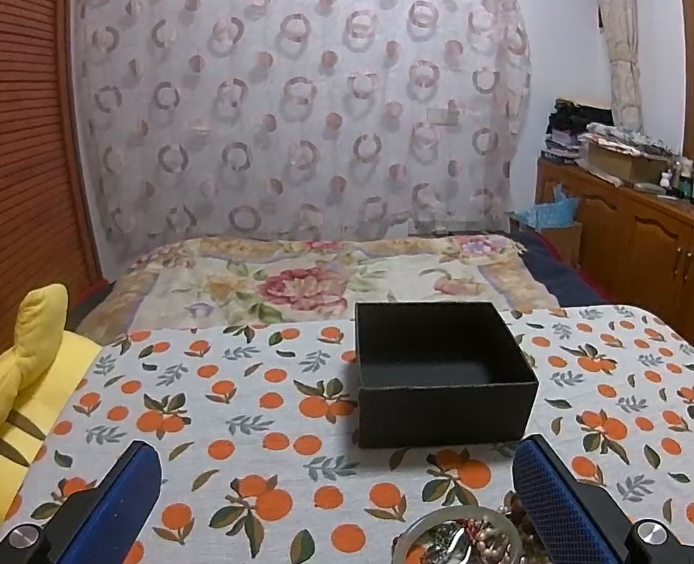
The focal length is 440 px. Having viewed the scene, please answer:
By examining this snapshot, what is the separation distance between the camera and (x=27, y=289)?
84.8cm

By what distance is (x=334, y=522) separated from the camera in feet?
0.80

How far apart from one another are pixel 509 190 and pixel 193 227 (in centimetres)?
169.1

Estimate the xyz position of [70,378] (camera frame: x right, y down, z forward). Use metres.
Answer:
(-0.396, 0.131, 0.526)

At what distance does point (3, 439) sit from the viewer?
391 millimetres

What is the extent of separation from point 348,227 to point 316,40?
0.98 meters

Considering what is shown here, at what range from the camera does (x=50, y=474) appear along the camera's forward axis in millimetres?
258

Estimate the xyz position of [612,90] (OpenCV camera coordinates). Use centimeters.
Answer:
(140.5, -105.0, 186.5)

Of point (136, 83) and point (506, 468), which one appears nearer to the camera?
point (506, 468)

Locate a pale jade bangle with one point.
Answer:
[457,551]

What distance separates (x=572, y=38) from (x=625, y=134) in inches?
31.87

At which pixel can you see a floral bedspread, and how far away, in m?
(318, 280), 1.299 m

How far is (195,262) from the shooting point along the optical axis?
4.374ft

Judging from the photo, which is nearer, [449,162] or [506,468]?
[506,468]

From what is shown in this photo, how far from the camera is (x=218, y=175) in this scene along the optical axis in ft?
6.87

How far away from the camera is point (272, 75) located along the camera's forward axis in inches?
76.69

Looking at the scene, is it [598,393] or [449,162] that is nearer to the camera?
[598,393]

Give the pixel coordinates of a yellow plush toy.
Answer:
(11, 426)

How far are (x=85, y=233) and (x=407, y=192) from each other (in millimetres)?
1580

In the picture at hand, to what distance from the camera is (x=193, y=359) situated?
415 millimetres
